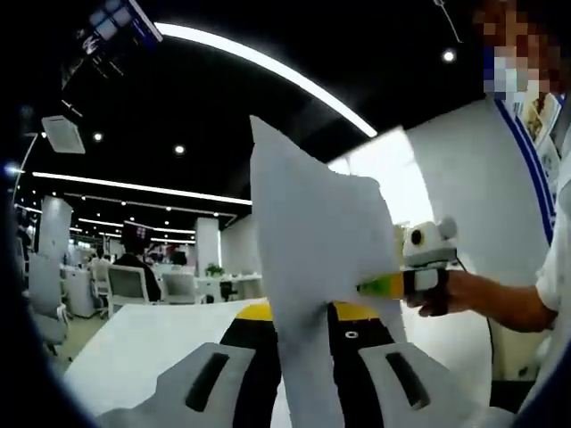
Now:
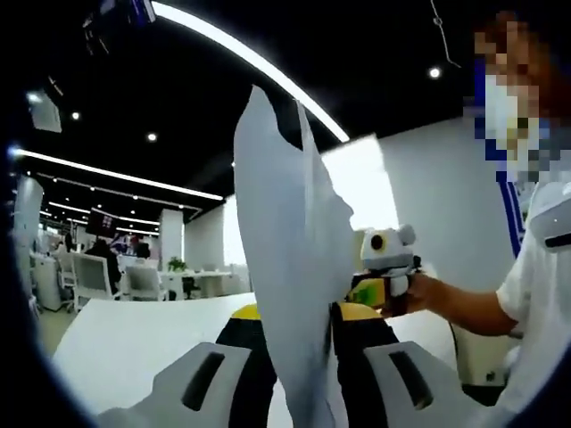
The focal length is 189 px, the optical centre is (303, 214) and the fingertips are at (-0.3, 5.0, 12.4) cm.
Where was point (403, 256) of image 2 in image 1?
[442, 250]
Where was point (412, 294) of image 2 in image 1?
[449, 290]
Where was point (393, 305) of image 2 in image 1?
[433, 302]
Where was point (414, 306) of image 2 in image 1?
[452, 303]
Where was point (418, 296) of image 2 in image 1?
[454, 291]
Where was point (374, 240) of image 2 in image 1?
[414, 235]
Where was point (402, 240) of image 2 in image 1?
[443, 234]
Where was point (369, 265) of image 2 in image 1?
[410, 261]
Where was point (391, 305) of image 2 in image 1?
[431, 302]
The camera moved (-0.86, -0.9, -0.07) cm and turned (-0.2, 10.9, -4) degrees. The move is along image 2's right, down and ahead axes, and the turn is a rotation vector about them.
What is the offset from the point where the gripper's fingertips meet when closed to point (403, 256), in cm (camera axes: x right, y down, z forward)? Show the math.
Match in image 1: (442, 250)
Lens distortion: too large to triangulate
Estimated depth ≈ 24.6 cm
Right of the camera ≈ 14.9 cm
Down from the camera ≈ 6.2 cm
Offset = (right, down, depth) − fingertips = (14.9, 6.2, 24.6) − (-0.3, 5.0, 12.4) = (15.2, 1.2, 12.2) cm
Would closing now pinch that exact spot? no
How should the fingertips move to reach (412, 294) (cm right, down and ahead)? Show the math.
Match in image 1: (449, 290)
Lens distortion: too large to triangulate
Estimated depth ≈ 25.1 cm
Right of the camera ≈ 18.0 cm
Down from the camera ≈ 13.2 cm
Offset = (right, down, depth) − fingertips = (18.0, 13.2, 25.1) − (-0.3, 5.0, 12.4) = (18.3, 8.2, 12.7) cm
Would closing now pinch that exact spot? no
